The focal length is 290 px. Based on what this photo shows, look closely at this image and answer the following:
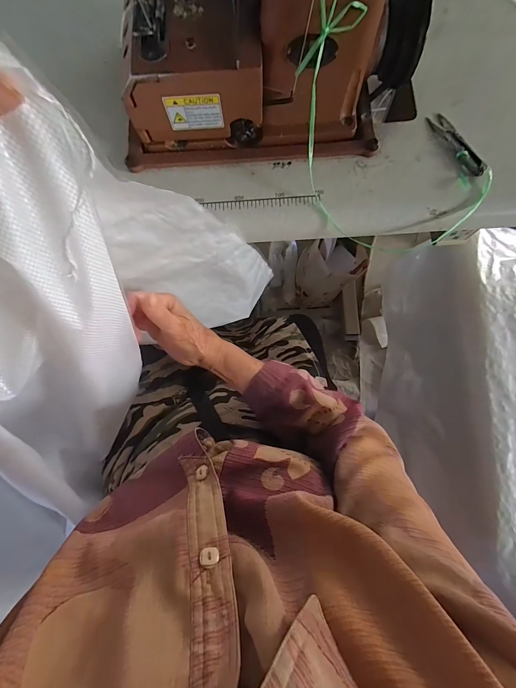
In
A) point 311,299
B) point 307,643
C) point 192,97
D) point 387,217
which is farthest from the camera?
point 311,299

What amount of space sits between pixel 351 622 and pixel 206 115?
1.555ft

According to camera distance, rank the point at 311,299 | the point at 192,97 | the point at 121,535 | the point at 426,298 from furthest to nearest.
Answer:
1. the point at 311,299
2. the point at 426,298
3. the point at 192,97
4. the point at 121,535

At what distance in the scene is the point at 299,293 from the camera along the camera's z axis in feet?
3.399

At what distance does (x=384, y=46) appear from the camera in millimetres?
330

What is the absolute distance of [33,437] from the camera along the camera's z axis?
15.19 inches

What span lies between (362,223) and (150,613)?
429 millimetres

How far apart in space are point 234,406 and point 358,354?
0.723 metres

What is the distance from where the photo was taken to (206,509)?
0.237 metres

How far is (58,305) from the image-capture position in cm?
22.4

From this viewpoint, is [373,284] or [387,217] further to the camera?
[373,284]

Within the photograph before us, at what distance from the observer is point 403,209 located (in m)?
0.373

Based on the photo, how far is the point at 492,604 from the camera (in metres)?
0.182

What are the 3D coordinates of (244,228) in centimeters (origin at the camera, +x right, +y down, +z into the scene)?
(-1.8, -15.0, 38.2)

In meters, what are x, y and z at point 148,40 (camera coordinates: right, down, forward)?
(-0.113, -0.314, 0.303)

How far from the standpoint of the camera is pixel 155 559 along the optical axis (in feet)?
0.702

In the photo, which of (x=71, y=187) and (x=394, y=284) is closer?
(x=71, y=187)

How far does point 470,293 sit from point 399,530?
1.786 feet

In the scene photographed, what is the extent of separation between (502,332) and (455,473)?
27.6 centimetres

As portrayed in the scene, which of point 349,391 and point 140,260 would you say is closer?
point 140,260

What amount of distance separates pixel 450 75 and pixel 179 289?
48.1 cm

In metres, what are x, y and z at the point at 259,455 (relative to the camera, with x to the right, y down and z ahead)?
(0.001, 0.111, 0.294)

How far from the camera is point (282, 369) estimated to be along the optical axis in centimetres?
38.3
